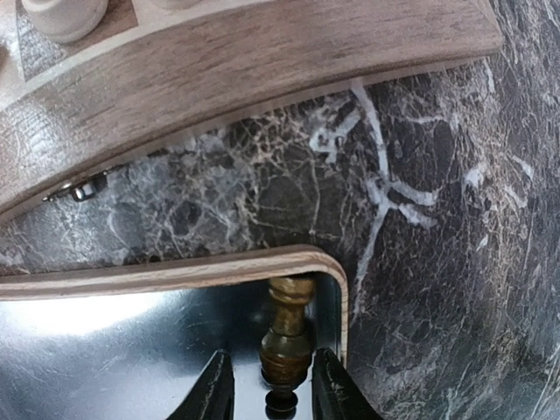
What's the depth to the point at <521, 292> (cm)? I'd estimate 12.4 centimeters.
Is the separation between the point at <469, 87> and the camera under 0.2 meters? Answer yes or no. Yes
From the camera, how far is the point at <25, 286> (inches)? About 2.8 inches.
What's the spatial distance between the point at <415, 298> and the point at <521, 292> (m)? 0.085 meters
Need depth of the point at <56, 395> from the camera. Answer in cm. It's about 8.4 centimeters away.
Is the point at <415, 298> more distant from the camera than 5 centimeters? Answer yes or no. Yes
